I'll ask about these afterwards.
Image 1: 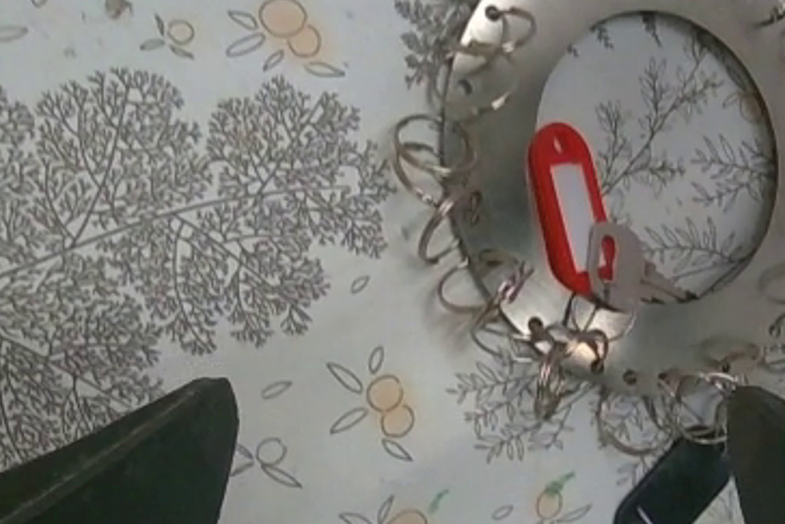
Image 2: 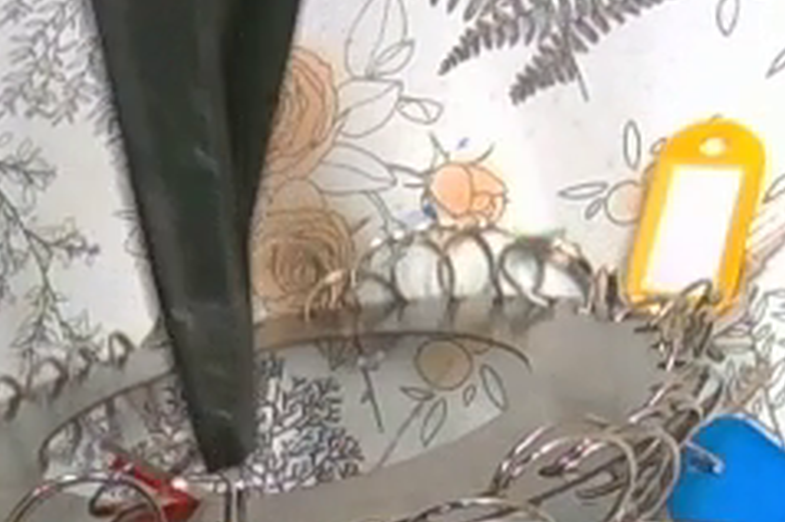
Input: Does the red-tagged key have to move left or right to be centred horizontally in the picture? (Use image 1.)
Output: left
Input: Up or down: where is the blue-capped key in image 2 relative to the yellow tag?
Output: down
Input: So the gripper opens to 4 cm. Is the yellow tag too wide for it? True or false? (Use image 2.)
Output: false
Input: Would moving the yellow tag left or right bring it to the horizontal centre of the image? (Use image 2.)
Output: left
